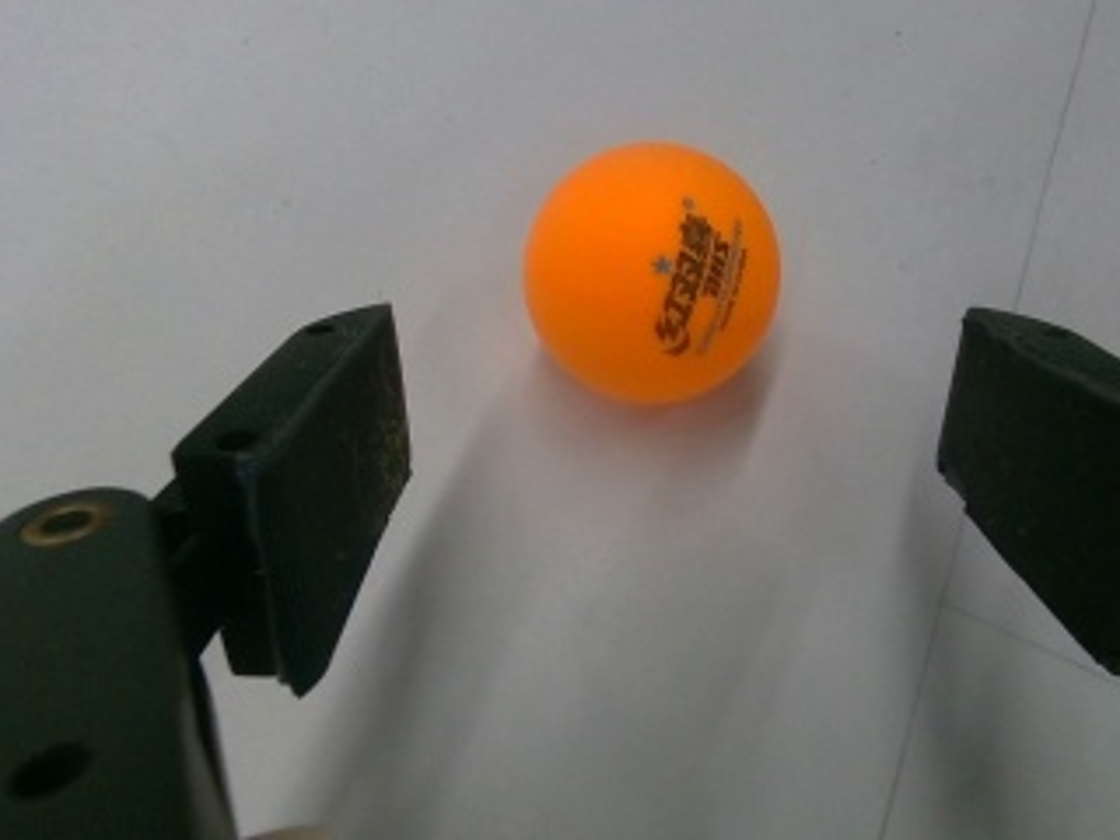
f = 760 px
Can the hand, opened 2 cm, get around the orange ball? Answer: Nope.
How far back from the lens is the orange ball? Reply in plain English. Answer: Estimated at 10.1 cm.
